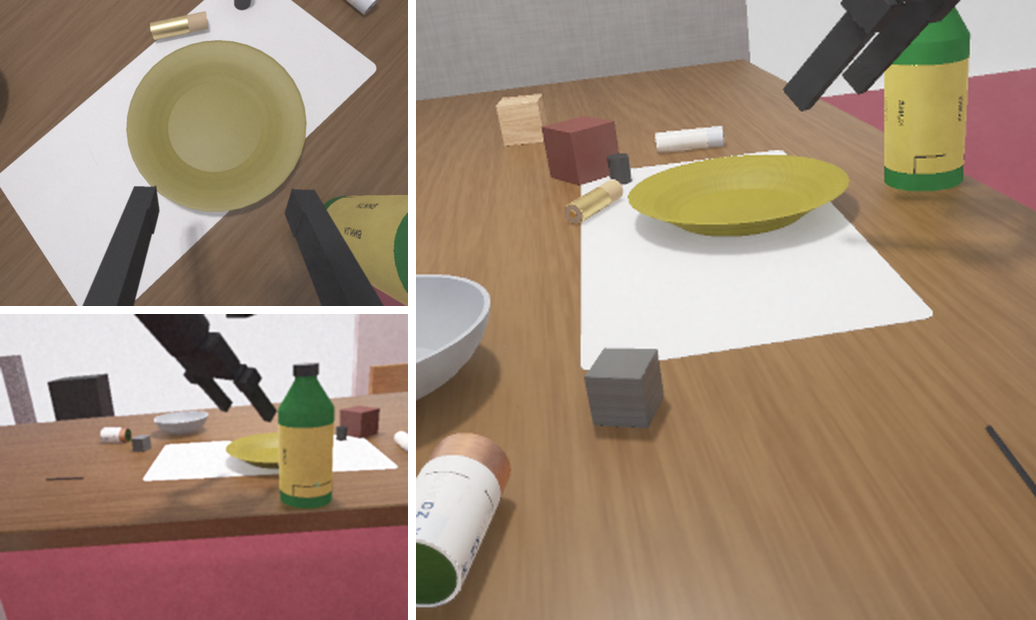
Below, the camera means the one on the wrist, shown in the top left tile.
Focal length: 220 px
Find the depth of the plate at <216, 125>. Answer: Around 23.3 centimetres
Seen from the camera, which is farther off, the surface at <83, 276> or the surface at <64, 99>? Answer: The surface at <64, 99>
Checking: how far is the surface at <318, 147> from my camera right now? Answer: Around 22.4 centimetres
